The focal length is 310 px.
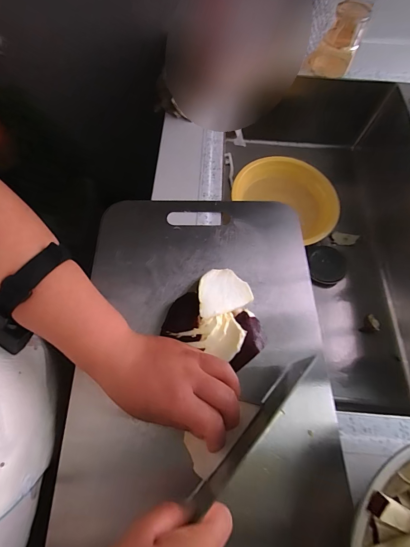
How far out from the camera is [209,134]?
20.33 inches

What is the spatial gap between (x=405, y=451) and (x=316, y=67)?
0.656m

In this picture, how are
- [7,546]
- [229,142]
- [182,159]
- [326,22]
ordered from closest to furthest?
[7,546], [326,22], [182,159], [229,142]

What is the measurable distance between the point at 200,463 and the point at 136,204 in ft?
1.082

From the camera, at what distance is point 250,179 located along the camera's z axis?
2.243 feet

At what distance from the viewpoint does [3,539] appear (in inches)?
11.71

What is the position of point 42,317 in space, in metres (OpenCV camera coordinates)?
(-0.159, 0.037, 0.309)

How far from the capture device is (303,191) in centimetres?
67.3

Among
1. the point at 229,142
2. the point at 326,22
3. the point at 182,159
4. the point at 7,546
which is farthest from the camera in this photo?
the point at 229,142

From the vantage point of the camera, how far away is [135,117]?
834 mm

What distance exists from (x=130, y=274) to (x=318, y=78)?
1.808 ft

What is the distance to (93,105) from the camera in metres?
0.801

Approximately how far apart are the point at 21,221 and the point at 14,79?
70.8cm

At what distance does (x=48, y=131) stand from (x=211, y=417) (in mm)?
925

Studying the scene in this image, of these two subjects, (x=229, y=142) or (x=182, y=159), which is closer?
(x=182, y=159)

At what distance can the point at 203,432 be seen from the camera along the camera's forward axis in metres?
0.317

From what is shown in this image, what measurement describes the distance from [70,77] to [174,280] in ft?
2.225

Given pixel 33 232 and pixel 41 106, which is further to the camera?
pixel 41 106

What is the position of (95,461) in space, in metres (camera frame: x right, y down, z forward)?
(-0.150, 0.240, 0.465)

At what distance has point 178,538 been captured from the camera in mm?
256

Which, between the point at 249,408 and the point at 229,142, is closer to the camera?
the point at 249,408

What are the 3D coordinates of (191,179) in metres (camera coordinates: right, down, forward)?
(-0.030, -0.193, 0.594)

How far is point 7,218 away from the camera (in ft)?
0.938
